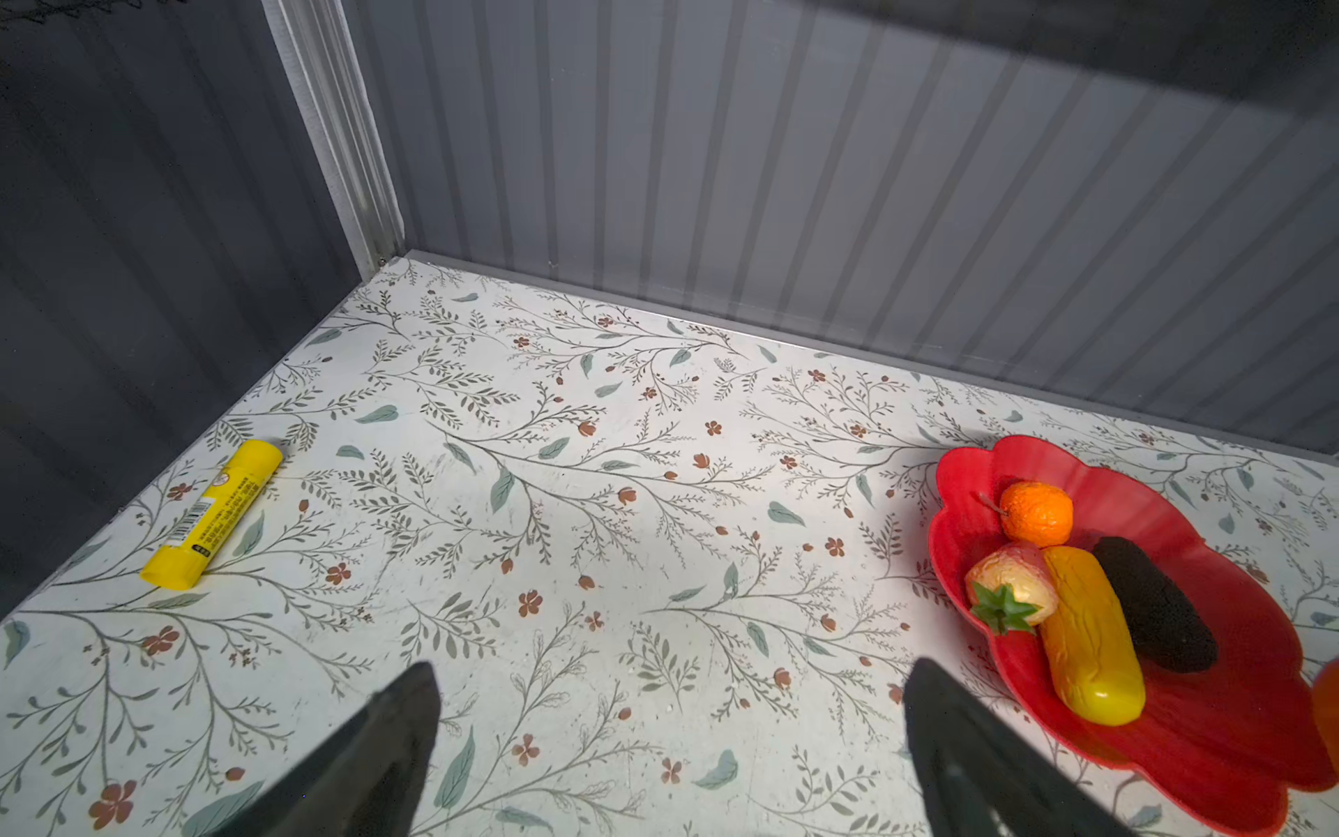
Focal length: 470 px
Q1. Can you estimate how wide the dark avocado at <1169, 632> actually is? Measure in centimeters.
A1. Approximately 4.5 cm

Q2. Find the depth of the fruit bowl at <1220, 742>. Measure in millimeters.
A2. Approximately 297 mm

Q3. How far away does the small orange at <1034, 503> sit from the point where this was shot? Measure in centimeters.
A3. Approximately 36.8 cm

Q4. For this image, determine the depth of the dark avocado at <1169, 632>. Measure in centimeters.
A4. Approximately 31.5 cm

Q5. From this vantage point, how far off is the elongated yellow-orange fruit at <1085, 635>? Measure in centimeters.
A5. Approximately 31.2 cm

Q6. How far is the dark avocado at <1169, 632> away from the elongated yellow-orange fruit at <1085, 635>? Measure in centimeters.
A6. Approximately 6.0 cm

